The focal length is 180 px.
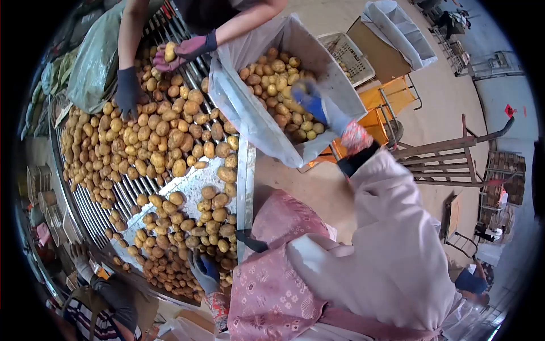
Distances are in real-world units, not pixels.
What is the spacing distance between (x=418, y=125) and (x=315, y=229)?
2.080 metres

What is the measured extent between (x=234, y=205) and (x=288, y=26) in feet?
2.077

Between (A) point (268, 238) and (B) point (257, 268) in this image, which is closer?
(B) point (257, 268)

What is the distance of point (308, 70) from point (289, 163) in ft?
1.223

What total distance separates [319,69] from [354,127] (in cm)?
31.1

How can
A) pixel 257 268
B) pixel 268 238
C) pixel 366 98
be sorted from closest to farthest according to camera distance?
1. pixel 257 268
2. pixel 268 238
3. pixel 366 98

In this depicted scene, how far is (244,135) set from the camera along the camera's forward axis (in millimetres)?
471

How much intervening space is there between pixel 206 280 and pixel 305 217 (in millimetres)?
354

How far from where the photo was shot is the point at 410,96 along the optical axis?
31.62 inches

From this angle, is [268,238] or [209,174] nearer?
[268,238]

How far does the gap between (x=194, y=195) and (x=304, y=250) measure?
15.88 inches

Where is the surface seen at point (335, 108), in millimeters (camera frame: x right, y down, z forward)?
(127, -166, 365)

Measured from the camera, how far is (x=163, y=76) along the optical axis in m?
0.410

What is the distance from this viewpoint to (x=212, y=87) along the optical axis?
426mm

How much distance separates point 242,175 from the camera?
0.494 metres

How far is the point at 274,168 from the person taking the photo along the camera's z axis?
4.332 ft

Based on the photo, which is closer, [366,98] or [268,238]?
[268,238]

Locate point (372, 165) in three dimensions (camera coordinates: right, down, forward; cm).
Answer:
(19.3, -3.2, 32.9)

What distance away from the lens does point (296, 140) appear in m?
0.655

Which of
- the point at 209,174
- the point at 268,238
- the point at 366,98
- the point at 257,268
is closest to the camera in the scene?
the point at 257,268

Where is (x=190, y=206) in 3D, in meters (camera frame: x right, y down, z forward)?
(-0.298, 0.085, 0.522)

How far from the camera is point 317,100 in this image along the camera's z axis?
0.364 metres

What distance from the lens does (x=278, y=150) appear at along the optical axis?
0.482 m
